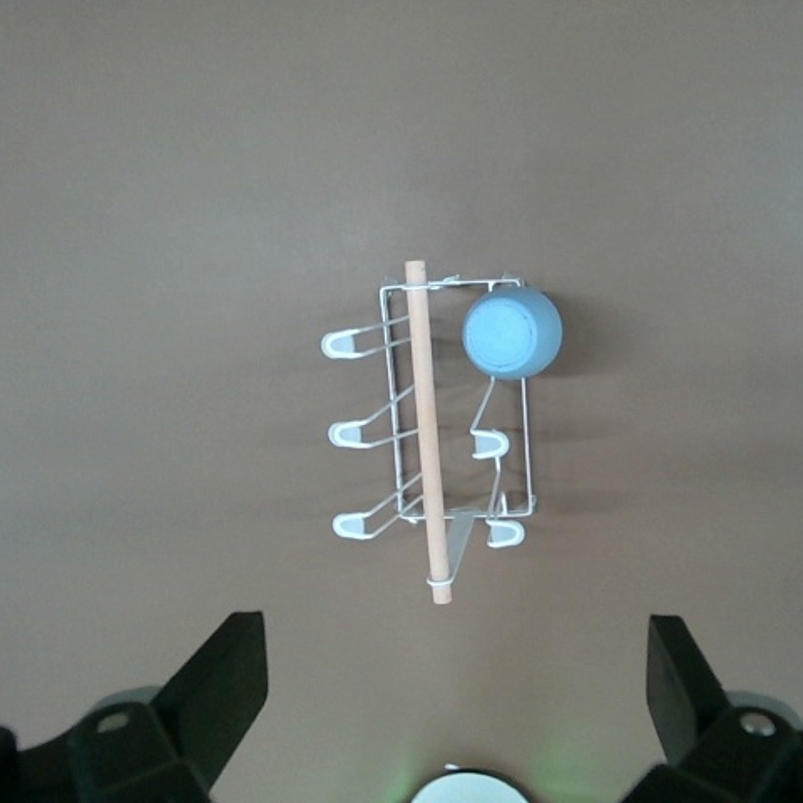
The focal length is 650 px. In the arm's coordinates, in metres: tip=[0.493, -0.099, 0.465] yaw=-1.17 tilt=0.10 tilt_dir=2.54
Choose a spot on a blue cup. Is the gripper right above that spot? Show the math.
Blue cup: pixel (512, 330)
Spot straight below the gripper: (528, 404)
Gap right in the picture ≈ -0.003 m
Gap up in the picture ≈ 0.074 m
Picture right, in the arm's axes = (cos(yaw), sin(yaw)) = (cos(-1.17), sin(-1.17)) = (0.390, -0.921)
Picture up, in the arm's axes = (-sin(yaw), cos(yaw)) = (0.921, 0.390)
Move = gap right × picture right + gap up × picture up = -0.003 × (0.390, -0.921) + 0.074 × (0.921, 0.390) = (0.067, 0.032) m
Goal = tip + move = (0.493, -0.099) + (0.067, 0.032) = (0.560, -0.067) m
Length of the move = √(0.067² + 0.032²) = 0.074 m
Lined up (within 0.02 m)? 0.074 ≥ 0.02, so no
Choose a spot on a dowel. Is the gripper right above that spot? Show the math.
Dowel: pixel (415, 268)
Spot straight below the gripper: (528, 404)
Gap right in the picture ≈ -0.068 m
Gap up in the picture ≈ 0.117 m
Picture right, in the arm's axes = (cos(yaw), sin(yaw)) = (cos(-1.17), sin(-1.17)) = (0.390, -0.921)
Picture up, in the arm's axes = (-sin(yaw), cos(yaw)) = (0.921, 0.390)
Move = gap right × picture right + gap up × picture up = -0.068 × (0.390, -0.921) + 0.117 × (0.921, 0.390) = (0.081, 0.108) m
Goal = tip + move = (0.493, -0.099) + (0.081, 0.108) = (0.574, 0.009) m
Length of the move = √(0.081² + 0.108²) = 0.135 m
Lined up (within 0.02 m)? 0.135 ≥ 0.02, so no
